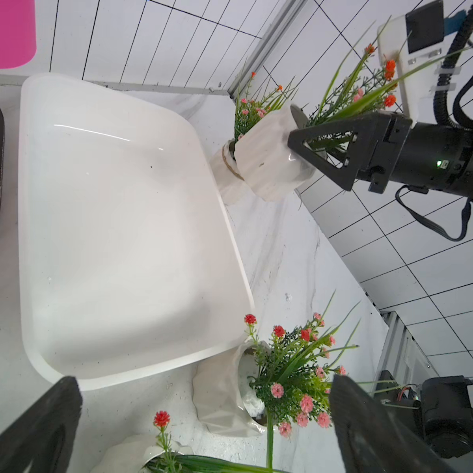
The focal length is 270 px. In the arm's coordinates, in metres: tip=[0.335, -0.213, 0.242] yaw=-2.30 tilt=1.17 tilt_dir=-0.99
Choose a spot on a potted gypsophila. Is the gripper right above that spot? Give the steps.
Potted gypsophila: pixel (237, 406)
Spot straight below the gripper: (73, 420)
Error right in the picture ≈ 0.139 m
Error up in the picture ≈ 0.011 m
Picture right, in the arm's axes = (cos(yaw), sin(yaw)) = (cos(-2.30), sin(-2.30)) = (-0.666, -0.746)
Picture up, in the arm's axes = (-sin(yaw), cos(yaw)) = (0.746, -0.666)
Move = error right * picture right + error up * picture up = 0.139 * (-0.666, -0.746) + 0.011 * (0.746, -0.666) = (-0.084, -0.111) m
Goal = tip + move = (0.335, -0.213) + (-0.084, -0.111) = (0.251, -0.324) m
Distance to move = sqrt((-0.084)^2 + (-0.111)^2) = 0.139 m
Lined up (within 0.02 m)? 0.139 >= 0.02, so no
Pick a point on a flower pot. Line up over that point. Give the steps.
Flower pot: pixel (274, 171)
Spot straight below the gripper: (73, 420)
Error right in the picture ≈ 0.132 m
Error up in the picture ≈ 0.225 m
Picture right, in the arm's axes = (cos(yaw), sin(yaw)) = (cos(-2.30), sin(-2.30)) = (-0.666, -0.746)
Picture up, in the arm's axes = (-sin(yaw), cos(yaw)) = (0.746, -0.666)
Move = error right * picture right + error up * picture up = 0.132 * (-0.666, -0.746) + 0.225 * (0.746, -0.666) = (0.080, -0.248) m
Goal = tip + move = (0.335, -0.213) + (0.080, -0.248) = (0.415, -0.461) m
Distance to move = sqrt(0.080^2 + (-0.248)^2) = 0.261 m
Lined up before the move (within 0.02 m)? 0.261 >= 0.02, so no
